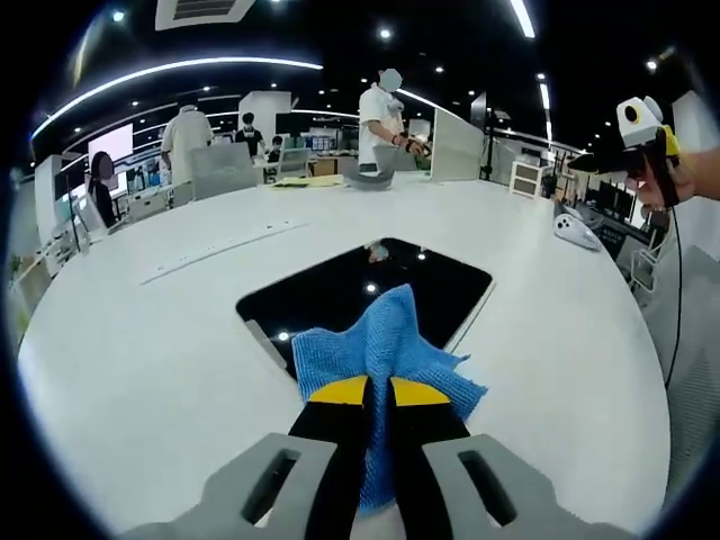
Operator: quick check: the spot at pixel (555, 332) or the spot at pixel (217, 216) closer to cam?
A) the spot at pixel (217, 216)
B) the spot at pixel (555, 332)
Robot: B) the spot at pixel (555, 332)
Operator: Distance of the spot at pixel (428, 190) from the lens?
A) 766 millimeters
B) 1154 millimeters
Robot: A) 766 millimeters
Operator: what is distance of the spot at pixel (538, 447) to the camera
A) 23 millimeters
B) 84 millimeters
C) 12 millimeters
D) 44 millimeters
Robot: B) 84 millimeters
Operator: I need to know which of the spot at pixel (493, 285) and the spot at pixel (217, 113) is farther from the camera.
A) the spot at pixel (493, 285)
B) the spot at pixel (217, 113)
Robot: B) the spot at pixel (217, 113)
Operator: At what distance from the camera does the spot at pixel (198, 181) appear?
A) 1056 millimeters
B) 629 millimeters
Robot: A) 1056 millimeters
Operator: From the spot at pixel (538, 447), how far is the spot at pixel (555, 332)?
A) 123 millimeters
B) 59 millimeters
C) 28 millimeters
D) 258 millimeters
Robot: A) 123 millimeters
